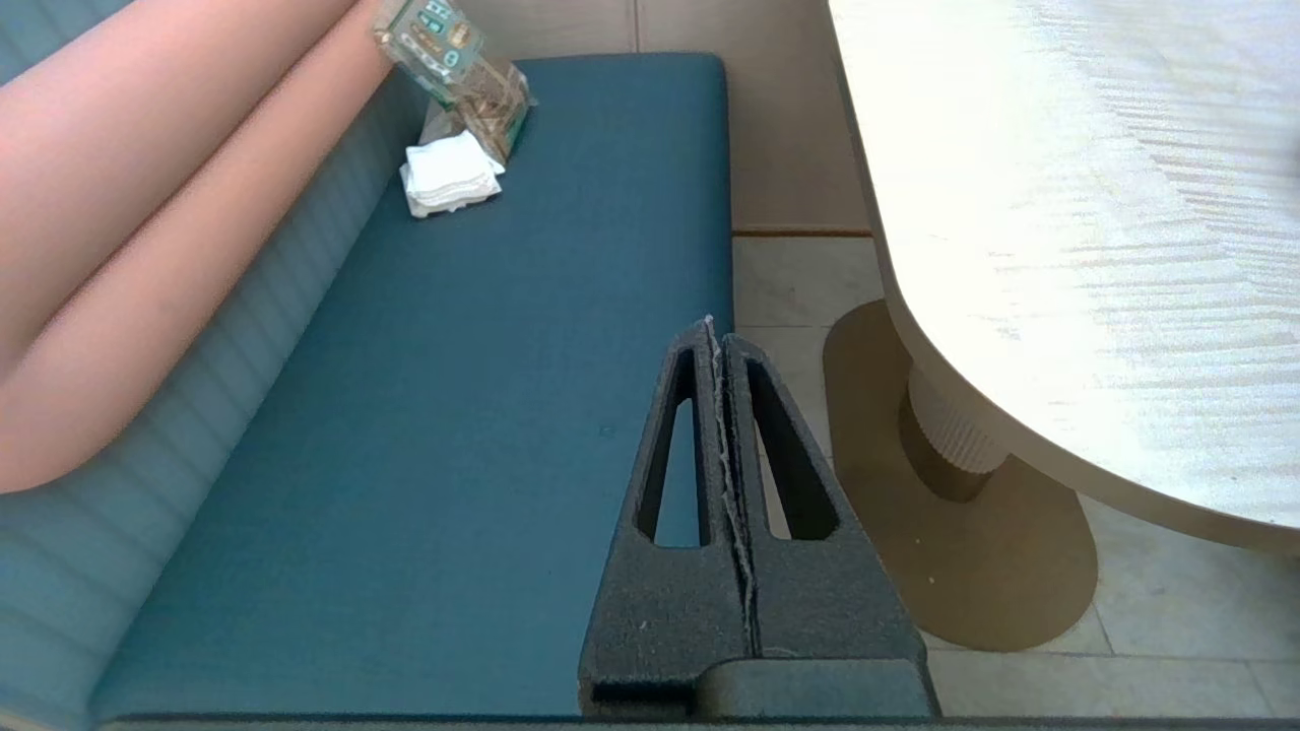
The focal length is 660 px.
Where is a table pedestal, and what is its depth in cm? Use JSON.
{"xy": [972, 521], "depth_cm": 116.3}
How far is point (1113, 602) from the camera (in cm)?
107.2
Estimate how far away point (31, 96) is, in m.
0.536
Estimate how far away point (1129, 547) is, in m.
1.130
